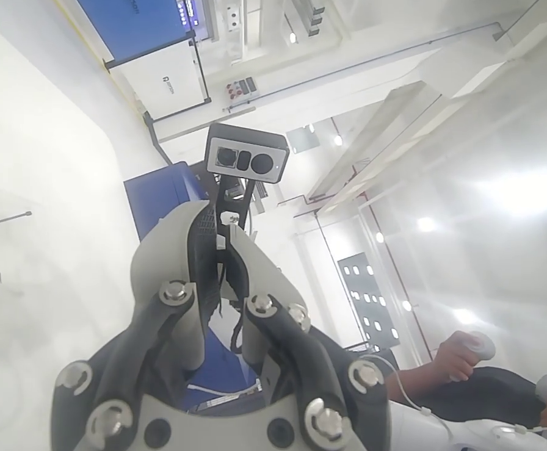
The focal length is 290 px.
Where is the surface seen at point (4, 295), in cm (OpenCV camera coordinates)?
(-26.0, 6.9, 23.9)

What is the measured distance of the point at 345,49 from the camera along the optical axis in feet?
15.399

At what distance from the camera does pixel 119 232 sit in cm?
57.2

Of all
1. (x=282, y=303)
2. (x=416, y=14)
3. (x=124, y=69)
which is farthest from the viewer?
(x=416, y=14)

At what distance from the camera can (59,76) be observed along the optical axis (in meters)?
1.929

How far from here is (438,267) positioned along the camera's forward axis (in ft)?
19.228

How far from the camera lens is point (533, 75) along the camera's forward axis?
161.55 inches

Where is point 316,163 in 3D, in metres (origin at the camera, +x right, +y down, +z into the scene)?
(1.075, -1.562, 7.699)

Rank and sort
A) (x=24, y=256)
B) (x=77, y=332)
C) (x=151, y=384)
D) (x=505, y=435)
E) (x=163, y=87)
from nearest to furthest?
(x=151, y=384), (x=24, y=256), (x=77, y=332), (x=505, y=435), (x=163, y=87)

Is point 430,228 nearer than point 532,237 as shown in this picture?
No

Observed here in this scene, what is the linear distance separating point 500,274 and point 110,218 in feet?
18.911

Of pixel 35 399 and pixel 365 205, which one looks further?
pixel 365 205

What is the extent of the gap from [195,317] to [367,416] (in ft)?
0.170

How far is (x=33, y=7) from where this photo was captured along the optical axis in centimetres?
180.4

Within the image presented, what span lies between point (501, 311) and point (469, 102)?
330.7cm

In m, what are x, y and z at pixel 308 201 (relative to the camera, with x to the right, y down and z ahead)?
(0.927, -0.640, 8.134)

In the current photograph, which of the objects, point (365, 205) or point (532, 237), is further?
point (365, 205)

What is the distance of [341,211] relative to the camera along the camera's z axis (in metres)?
8.112

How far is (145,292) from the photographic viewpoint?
9.1 centimetres

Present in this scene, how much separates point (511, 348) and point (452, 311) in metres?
1.036

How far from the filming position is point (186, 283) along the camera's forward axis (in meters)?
0.090

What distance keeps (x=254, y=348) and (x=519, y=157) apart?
5565 mm

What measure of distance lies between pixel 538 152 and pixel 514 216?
91.5cm
